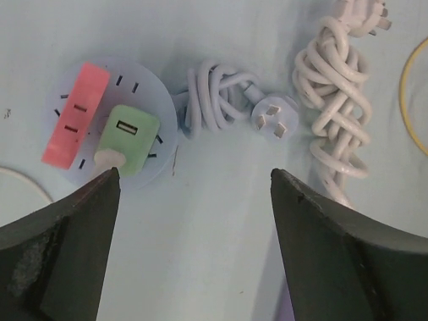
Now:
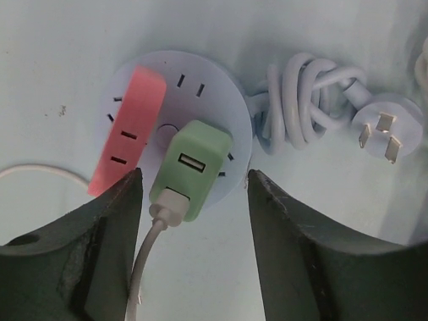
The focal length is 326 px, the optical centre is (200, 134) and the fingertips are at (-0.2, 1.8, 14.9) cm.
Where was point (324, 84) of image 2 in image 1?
[229, 84]
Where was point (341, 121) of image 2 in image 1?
[244, 114]
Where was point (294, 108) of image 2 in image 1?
[207, 99]
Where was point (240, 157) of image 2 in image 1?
[168, 142]
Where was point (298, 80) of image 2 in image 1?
[208, 79]
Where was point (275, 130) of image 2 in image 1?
[194, 118]
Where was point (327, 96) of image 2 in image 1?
[234, 96]
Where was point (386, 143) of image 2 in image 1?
[275, 128]
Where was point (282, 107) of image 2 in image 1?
[198, 100]
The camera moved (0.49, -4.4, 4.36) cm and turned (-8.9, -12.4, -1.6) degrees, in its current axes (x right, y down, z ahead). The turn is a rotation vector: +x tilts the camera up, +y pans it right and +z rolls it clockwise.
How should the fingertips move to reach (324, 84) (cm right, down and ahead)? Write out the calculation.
Same point in image 1: (229, 84)
Lens distortion: small
With the camera's turn undone = (229, 84) rotated by (8.9, 12.4, 1.6) degrees = (308, 29)
Disparity in y = 29 - 84 = -55 px
Pixels from centre = 29 - 134 = -105 px
Depth = (focal length × move down - pixels from centre × move ahead) / disparity = (326 × (-4.4) - (-105) × 4.36) / (-55) = (-1434.4 - (-457.8)) / (-55) = -976.6 / (-55) = 17.8 cm
Right of the camera = (x - centre x) × depth / focal length = (324 - 200) × 17.8 / 326 = 6.8 cm
Down from the camera = (y - centre y) × depth / focal length = (84 - 134) × 17.8 / 326 = -2.7 cm
Offset = (right, down, depth) - fingertips = (6.8, -2.7, 17.8) - (-0.2, 1.8, 14.9) = (7.0, -4.5, 2.9) cm
Between the fingers? no
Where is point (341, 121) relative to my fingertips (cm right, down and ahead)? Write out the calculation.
Same point in image 1: (244, 114)
Lens distortion: small
With the camera's turn undone = (244, 114) rotated by (8.9, 12.4, 1.6) degrees = (323, 62)
Disparity in y = 62 - 121 = -59 px
Pixels from centre = 62 - 134 = -72 px
Depth = (focal length × move down - pixels from centre × move ahead) / disparity = (326 × (-4.4) - (-72) × 4.36) / (-59) = (-1434.4 - (-313.92)) / (-59) = -1120.48 / (-59) = 19.0 cm
Right of the camera = (x - centre x) × depth / focal length = (341 - 200) × 19.0 / 326 = 8.2 cm
Down from the camera = (y - centre y) × depth / focal length = (121 - 134) × 19.0 / 326 = -0.8 cm
Offset = (right, down, depth) - fingertips = (8.2, -0.8, 19.0) - (-0.2, 1.8, 14.9) = (8.4, -2.6, 4.1) cm
Between the fingers? no
